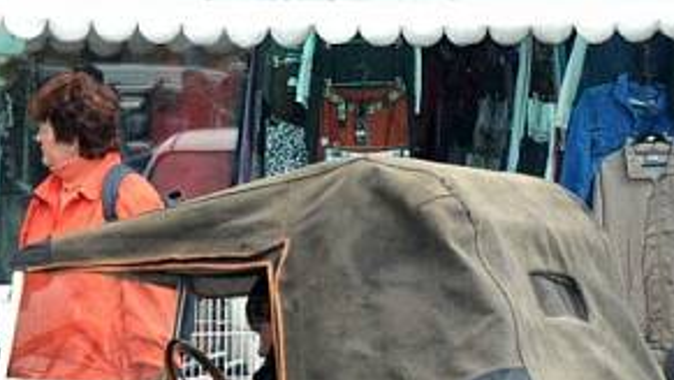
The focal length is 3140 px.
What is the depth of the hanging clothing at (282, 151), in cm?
1414.1
